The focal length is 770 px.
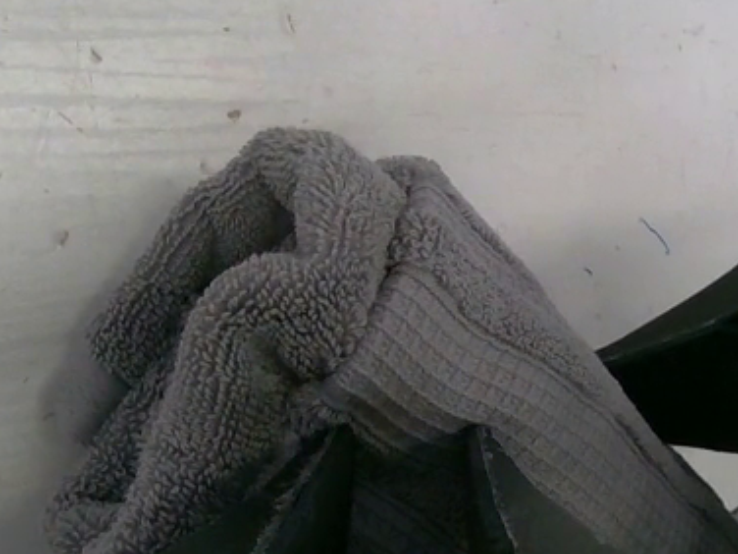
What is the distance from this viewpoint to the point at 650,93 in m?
0.29

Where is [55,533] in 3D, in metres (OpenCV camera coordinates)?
(-0.062, 0.051, 0.157)

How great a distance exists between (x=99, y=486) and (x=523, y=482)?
0.09m

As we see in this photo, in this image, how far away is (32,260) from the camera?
0.538 feet

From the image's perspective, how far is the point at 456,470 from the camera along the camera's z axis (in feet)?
0.47

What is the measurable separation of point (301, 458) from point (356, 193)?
4.7cm

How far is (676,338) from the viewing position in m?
0.19

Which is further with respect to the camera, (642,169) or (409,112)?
(642,169)

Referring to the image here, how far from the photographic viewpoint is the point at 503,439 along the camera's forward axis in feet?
0.47

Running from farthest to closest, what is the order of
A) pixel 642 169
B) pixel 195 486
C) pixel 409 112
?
pixel 642 169 → pixel 409 112 → pixel 195 486

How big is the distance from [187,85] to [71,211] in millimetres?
39

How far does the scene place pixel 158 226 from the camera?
179mm

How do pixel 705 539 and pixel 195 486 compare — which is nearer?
pixel 195 486

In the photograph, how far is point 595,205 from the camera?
0.27 meters

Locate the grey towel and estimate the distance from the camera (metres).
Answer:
[399,305], 0.138 metres

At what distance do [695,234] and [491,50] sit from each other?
0.13 m

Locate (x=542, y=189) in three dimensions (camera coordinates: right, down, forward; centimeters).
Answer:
(5.8, -2.9, 25.3)

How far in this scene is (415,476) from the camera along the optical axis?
14.3cm
